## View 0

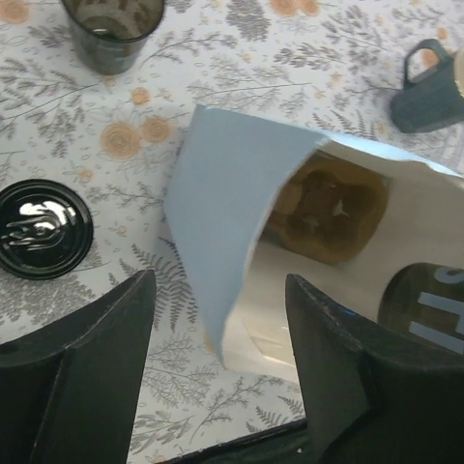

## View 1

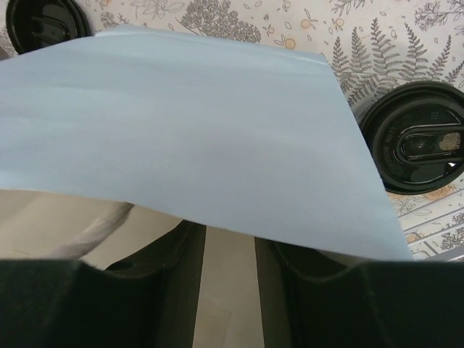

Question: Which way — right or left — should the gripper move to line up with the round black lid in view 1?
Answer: right

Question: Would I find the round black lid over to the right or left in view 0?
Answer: left

